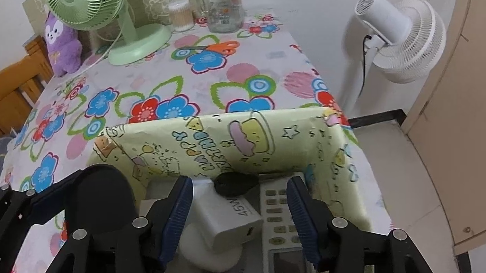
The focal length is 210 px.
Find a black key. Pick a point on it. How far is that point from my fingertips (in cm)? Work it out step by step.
Where the fingertips would meet: at (240, 186), depth ≈ 12.9 cm
Black key: at (237, 182), depth ≈ 18.3 cm
Ahead = object depth - fingertip depth = 18.3 - 12.9 = 5.4 cm
Right of the fingertips ≈ -0.2 cm
Down from the fingertips ≈ 1.2 cm
Distance = √(ahead² + right² + down²) = √(5.4² + (-0.2)² + 1.2²) = 5.5 cm
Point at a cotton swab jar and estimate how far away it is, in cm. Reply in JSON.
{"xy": [180, 16], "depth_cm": 45.6}
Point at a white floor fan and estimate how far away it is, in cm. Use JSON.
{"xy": [400, 39], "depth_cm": 42.4}
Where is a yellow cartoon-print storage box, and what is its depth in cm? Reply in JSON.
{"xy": [227, 146], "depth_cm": 17.0}
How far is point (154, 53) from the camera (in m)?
0.427
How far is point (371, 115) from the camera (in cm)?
105.0
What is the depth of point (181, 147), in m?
0.168
